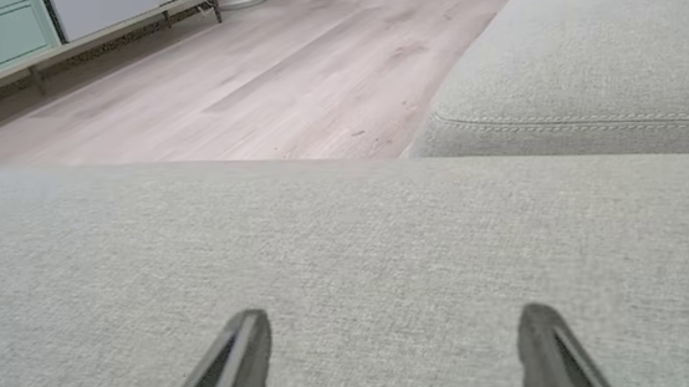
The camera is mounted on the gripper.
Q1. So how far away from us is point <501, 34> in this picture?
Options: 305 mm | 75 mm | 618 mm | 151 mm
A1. 618 mm

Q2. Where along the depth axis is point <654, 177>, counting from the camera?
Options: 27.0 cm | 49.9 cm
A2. 27.0 cm

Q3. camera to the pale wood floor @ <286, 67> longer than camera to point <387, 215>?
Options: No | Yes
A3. Yes

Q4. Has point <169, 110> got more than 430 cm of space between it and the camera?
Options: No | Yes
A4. No

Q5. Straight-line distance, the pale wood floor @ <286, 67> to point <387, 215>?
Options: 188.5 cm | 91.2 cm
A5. 188.5 cm

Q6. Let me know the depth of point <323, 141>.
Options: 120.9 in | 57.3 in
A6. 57.3 in

